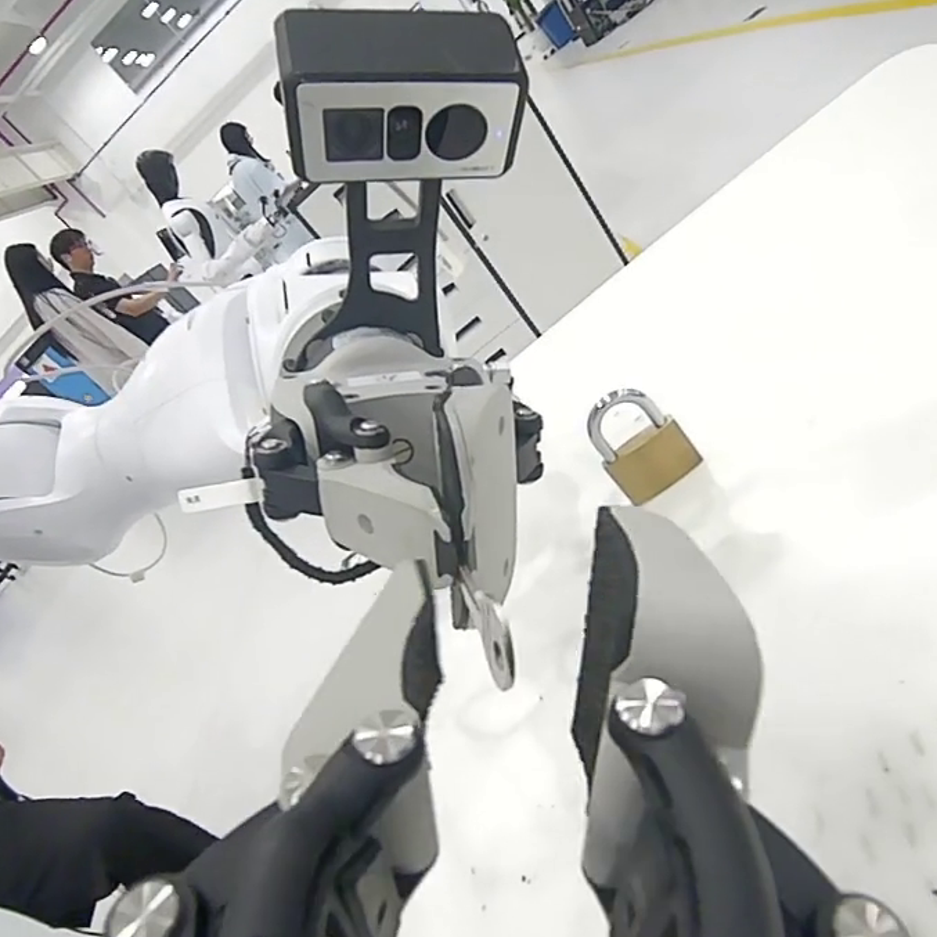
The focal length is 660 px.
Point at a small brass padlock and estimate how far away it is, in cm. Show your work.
Position in the image: (647, 465)
Endpoints: (605, 466), (669, 418)
Size in the image = √((669 − 605)² + (466 − 418)²) = 80 px
Real size ≈ 4.2 cm
Depth = focal length × real size / size in the image = 660 × 4.2 / 80 = 34.6 cm
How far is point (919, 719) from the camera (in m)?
0.204
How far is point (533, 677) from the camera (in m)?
0.343
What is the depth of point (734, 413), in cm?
37.0
